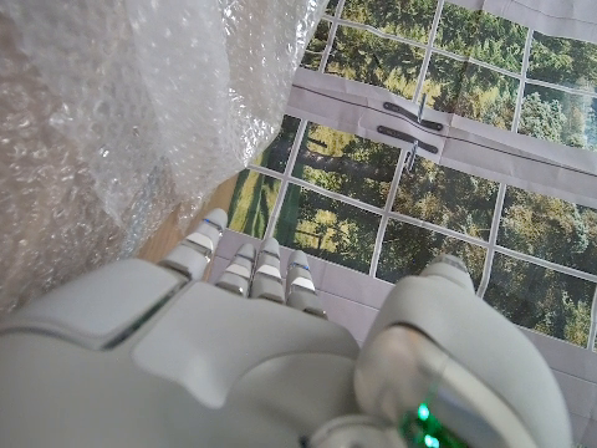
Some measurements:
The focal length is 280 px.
what depth is point (24,224) at
14.0 cm from the camera.
how far point (485,131) from point (24,224)
About 64.4 cm.
Please give distance of point (49,111) from point (522,131).
67.7 cm or so.
Next: point (550,276) or point (49,111), which is closer to the camera?
That's point (49,111).
How far does point (407,188) lie from the point of view of this shot?
Around 51.0 cm.
I need the actual distance from point (407,188) to point (541,84), not the on-screen one.
approx 34.3 cm
